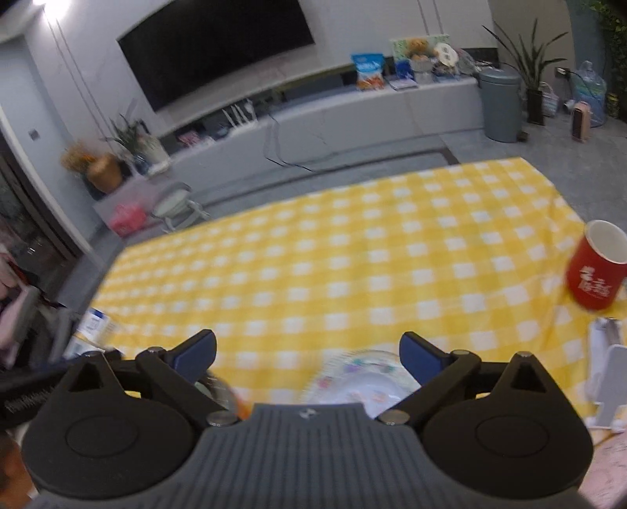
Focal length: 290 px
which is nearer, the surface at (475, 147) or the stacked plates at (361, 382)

the stacked plates at (361, 382)

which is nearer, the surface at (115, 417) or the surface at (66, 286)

the surface at (115, 417)

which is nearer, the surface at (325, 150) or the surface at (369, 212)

the surface at (369, 212)

